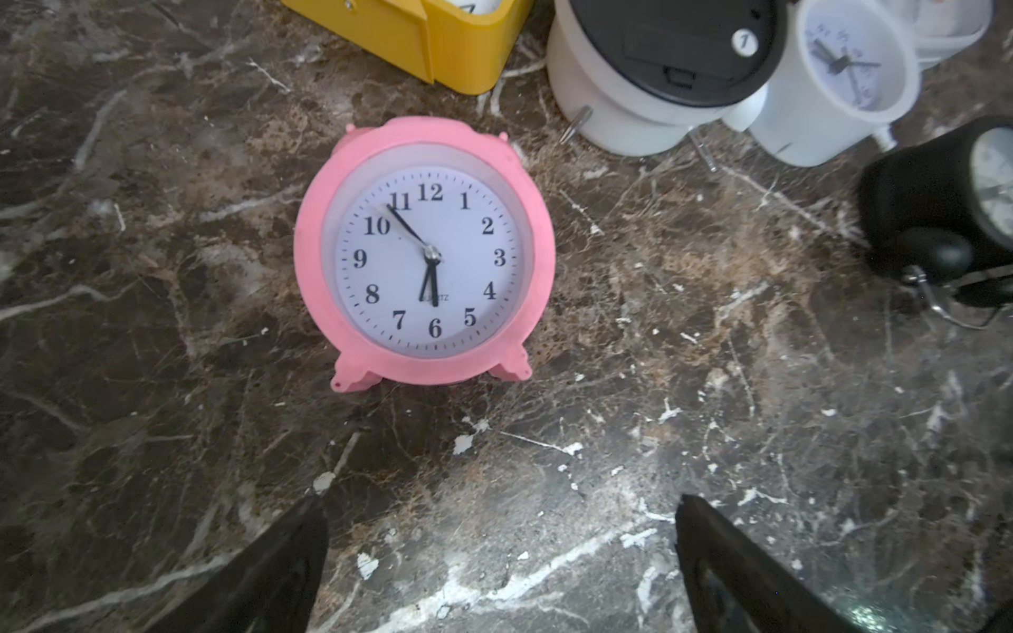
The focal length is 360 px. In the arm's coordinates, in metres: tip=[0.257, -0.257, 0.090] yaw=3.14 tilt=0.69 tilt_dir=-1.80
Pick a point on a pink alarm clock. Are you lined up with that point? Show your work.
Pink alarm clock: at (427, 242)
Where the gripper would land if it went straight down: (473, 462)
Error right in the image ≈ -0.023 m
Error up in the image ≈ 0.092 m
Image right, in the arm's axes = (cos(yaw), sin(yaw)) = (cos(3.14), sin(3.14)) = (-1.000, 0.002)
Image up, in the arm's axes = (-sin(yaw), cos(yaw)) = (-0.002, -1.000)
Move = error right · image right + error up · image up = -0.023 · (-1.000, 0.002) + 0.092 · (-0.002, -1.000) = (0.023, -0.092) m
Target = tip + move = (0.257, -0.257) + (0.023, -0.092) = (0.280, -0.349) m
Distance to move = √(0.023² + (-0.092)²) = 0.095 m
Lined up (within 0.02 m)? 0.095 ≥ 0.02, so no
